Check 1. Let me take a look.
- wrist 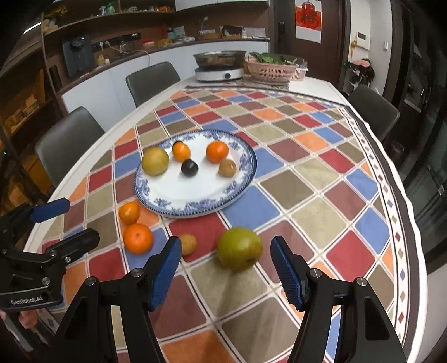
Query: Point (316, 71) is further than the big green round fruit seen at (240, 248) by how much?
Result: In this image, point (316, 71) is behind the big green round fruit seen at (240, 248) by roughly 143.3 cm.
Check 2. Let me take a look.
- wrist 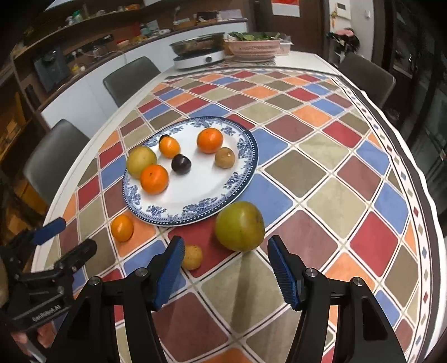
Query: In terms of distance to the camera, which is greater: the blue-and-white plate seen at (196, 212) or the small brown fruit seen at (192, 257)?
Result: Between the blue-and-white plate seen at (196, 212) and the small brown fruit seen at (192, 257), the greater distance from the camera belongs to the blue-and-white plate.
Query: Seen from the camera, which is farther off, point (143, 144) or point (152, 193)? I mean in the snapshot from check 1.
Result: Of point (143, 144) and point (152, 193), the one with the larger depth is point (143, 144).
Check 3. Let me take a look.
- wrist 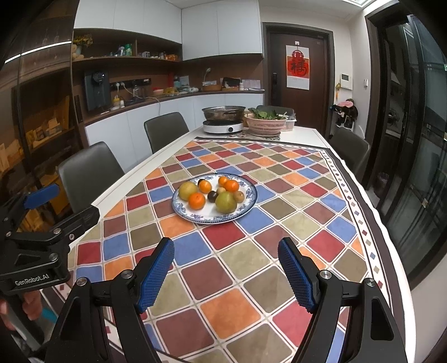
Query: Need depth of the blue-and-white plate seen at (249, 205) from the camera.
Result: The distance between the lens and the blue-and-white plate seen at (249, 205) is 39.3 cm.
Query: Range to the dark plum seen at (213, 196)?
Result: The dark plum seen at (213, 196) is at a depth of 41.9 cm.
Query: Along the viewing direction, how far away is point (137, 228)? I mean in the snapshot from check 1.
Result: Point (137, 228) lies at roughly 19.2 cm from the camera.
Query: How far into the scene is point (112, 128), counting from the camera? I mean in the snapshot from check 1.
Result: Along the camera's viewing axis, point (112, 128) is 47.2 cm out.
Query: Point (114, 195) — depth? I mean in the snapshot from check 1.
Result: From where the picture was taken, point (114, 195) is about 27.4 cm away.
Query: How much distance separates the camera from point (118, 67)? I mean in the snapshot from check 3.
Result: The z-distance from the camera to point (118, 67) is 112.0 cm.
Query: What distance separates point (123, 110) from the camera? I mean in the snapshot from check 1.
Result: The camera depth at point (123, 110) is 96.7 cm.
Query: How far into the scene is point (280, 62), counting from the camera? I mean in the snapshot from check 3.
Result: Along the camera's viewing axis, point (280, 62) is 180.7 cm out.
